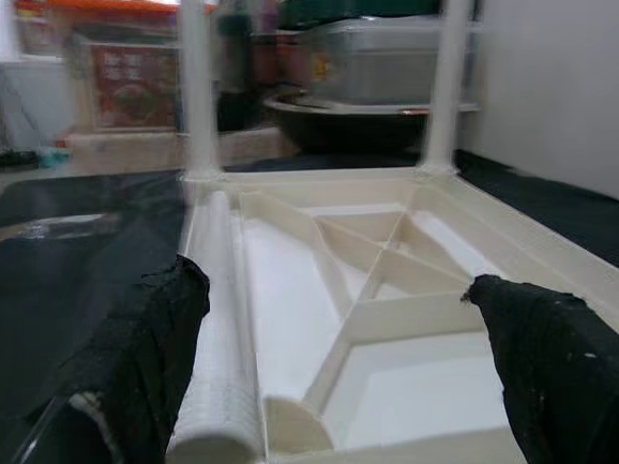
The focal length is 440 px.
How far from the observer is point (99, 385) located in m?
0.059

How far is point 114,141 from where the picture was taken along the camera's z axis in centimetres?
93.8

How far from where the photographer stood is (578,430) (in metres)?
0.067

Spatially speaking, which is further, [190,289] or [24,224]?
[24,224]

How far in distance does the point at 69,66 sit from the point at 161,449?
1.014 m

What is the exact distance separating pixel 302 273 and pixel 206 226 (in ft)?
0.298

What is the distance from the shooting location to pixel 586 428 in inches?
2.58

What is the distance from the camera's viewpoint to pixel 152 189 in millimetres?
523

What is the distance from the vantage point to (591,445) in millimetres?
65

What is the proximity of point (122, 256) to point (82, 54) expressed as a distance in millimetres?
730

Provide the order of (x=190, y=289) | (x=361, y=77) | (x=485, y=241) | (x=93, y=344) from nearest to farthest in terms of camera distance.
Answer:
(x=93, y=344), (x=190, y=289), (x=485, y=241), (x=361, y=77)

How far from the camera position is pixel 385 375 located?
0.725 feet

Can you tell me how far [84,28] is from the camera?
87.8cm

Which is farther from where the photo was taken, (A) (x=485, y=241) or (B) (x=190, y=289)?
(A) (x=485, y=241)

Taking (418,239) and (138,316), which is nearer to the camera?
(138,316)

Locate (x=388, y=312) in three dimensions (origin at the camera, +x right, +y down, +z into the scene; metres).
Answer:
(0.045, 0.047, 0.251)

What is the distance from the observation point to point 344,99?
2.418 ft

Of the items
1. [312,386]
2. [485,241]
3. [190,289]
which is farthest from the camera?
[485,241]

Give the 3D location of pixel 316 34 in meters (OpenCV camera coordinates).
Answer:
(0.012, -0.356, 0.780)

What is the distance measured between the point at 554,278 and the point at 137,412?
0.308 meters

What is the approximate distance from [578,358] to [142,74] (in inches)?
39.70

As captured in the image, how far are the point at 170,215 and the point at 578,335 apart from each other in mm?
416

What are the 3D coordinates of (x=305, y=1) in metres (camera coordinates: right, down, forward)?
(-0.007, -0.407, 0.762)
